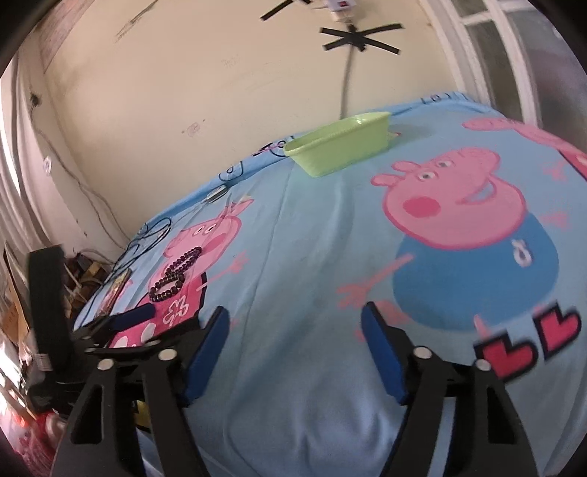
Input: Depth-wise, which is further back, the spot at pixel <356, 396> or the spot at pixel <133, 264>?
Output: spot at pixel <133, 264>
Input: How far does the spot at pixel <164, 166> sit from the spot at pixel <356, 396>, in mm?
Output: 757
Input: What's the camera depth reading for the spot at pixel <374, 108>, in mm?
Output: 497
Input: Which is closer: the spot at pixel <261, 340>, the spot at pixel <164, 166>?
Output: spot at pixel <261, 340>
Input: What's the camera's distance to the spot at pixel <371, 76>, in mm?
Output: 451
